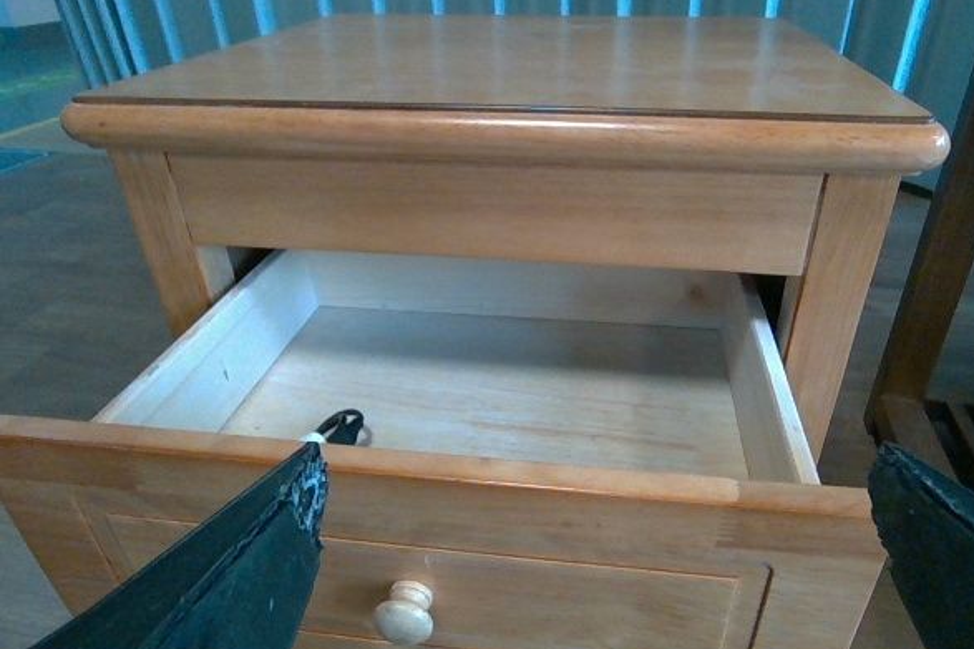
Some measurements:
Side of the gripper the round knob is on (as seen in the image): left
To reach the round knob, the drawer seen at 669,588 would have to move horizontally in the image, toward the left.
